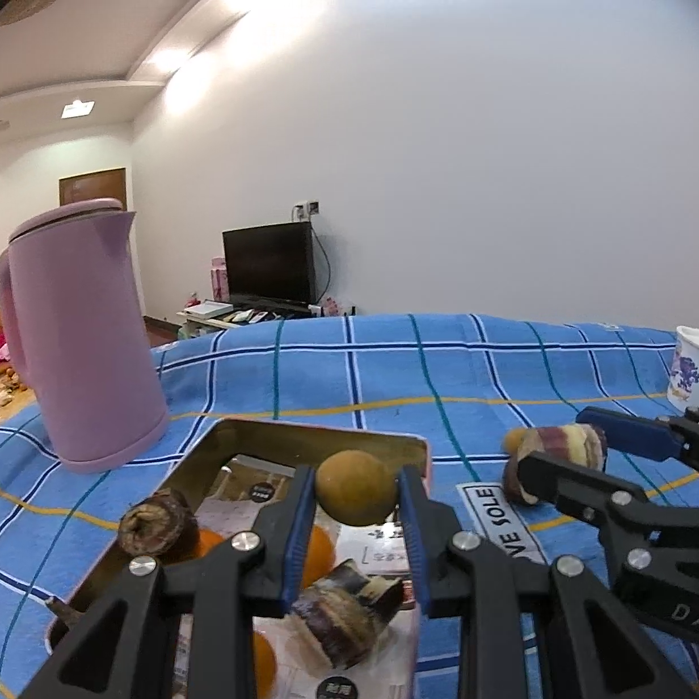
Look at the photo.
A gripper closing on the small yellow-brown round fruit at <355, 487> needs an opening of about 27mm.
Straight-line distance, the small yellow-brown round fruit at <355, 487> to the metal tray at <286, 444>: 141mm.
